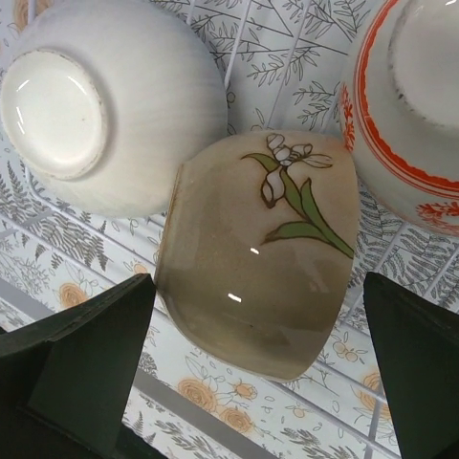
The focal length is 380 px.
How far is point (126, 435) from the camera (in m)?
0.408
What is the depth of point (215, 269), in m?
0.133
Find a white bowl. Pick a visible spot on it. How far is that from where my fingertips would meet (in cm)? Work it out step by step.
Where the fingertips would meet: at (257, 282), depth ≈ 14.9 cm
White bowl: at (113, 98), depth ≈ 15.8 cm
Ahead = object depth − fingertip depth = 15.8 − 14.9 = 0.9 cm
Right of the fingertips ≈ -6.1 cm
Down from the fingertips ≈ -7.6 cm
Distance = √(ahead² + right² + down²) = √(0.9² + (-6.1)² + (-7.6)²) = 9.8 cm
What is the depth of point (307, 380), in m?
0.286
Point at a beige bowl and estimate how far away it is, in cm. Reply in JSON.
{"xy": [255, 265], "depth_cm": 12.9}
